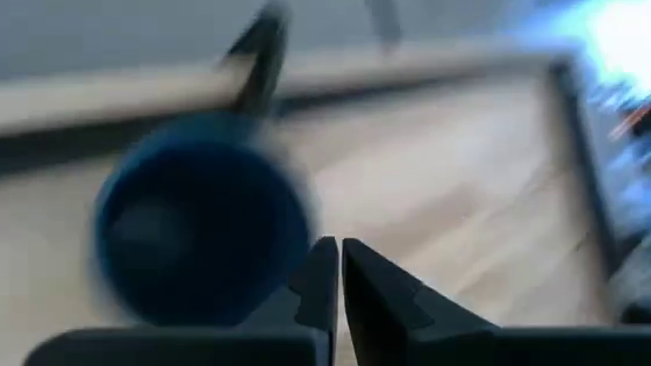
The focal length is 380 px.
How far is point (141,8) from where the picture was taken?
1. 0.422 m 2. 0.119 m 3. 0.224 m
Answer: 3
How far is point (279,143) from where the picture was taken?
1. 1.173 m 2. 0.257 m 3. 0.426 m 4. 0.707 m
Answer: 2
How far is point (567,95) from where the picture was taken?
1. 0.495 m 2. 1.940 m 3. 0.980 m
Answer: 1
How far is point (505,170) from where the picture was taken?
1. 0.394 m 2. 0.737 m
Answer: 1
How far is point (609,126) from where the picture was taken?
1. 0.529 m 2. 0.261 m 3. 0.753 m 4. 0.372 m
Answer: 1
